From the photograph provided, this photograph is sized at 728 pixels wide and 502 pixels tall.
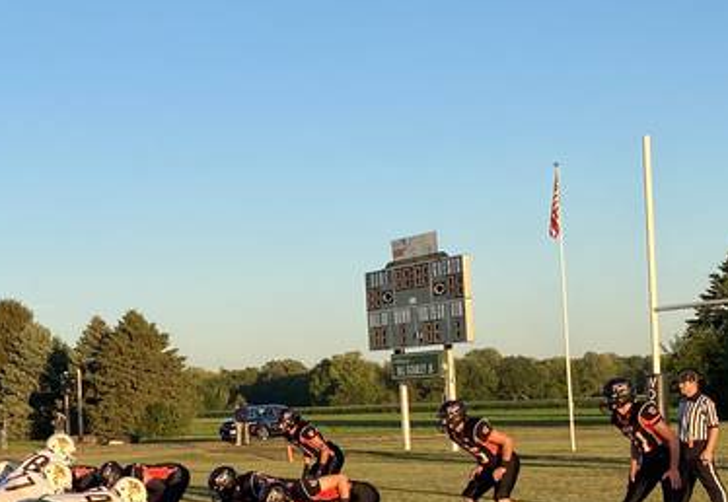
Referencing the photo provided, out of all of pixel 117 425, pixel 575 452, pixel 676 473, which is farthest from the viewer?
pixel 117 425

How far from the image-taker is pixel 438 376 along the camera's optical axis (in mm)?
32031

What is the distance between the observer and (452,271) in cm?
3179

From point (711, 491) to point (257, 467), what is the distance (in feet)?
56.3

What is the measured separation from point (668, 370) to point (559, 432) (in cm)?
2624

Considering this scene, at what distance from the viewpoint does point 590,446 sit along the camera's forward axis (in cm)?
3633

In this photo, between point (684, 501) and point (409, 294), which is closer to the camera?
point (684, 501)

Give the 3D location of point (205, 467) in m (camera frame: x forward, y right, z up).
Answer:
(31.81, -4.16, -5.70)

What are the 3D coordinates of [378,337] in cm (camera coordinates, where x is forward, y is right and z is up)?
(3400, 38, -241)

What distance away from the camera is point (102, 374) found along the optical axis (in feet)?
233

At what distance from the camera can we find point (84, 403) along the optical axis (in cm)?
7305

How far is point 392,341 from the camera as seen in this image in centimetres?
3353

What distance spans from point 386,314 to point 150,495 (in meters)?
20.5

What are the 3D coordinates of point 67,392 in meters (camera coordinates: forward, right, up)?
(74.58, -18.39, -8.75)

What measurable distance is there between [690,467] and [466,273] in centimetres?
1793

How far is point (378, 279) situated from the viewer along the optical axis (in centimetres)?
3416

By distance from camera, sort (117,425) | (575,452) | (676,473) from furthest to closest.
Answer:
(117,425) → (575,452) → (676,473)

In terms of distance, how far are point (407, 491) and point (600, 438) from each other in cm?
2250

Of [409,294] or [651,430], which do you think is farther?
[409,294]

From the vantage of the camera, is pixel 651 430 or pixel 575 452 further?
pixel 575 452

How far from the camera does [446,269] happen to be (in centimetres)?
3198

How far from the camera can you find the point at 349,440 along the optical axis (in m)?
46.4

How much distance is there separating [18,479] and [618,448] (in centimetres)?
2541
